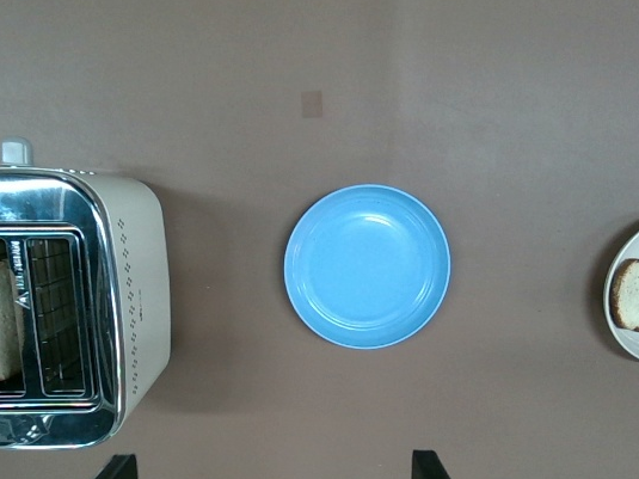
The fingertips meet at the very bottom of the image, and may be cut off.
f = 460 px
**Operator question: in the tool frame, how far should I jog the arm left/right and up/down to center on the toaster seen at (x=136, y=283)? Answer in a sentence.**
The sideways and vertical offset from the gripper's axis to the toaster seen at (x=136, y=283) is 15.2 cm to the left and 4.2 cm up.

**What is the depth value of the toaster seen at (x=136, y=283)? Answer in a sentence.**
From the lens, the toaster seen at (x=136, y=283) is about 43.8 cm away.

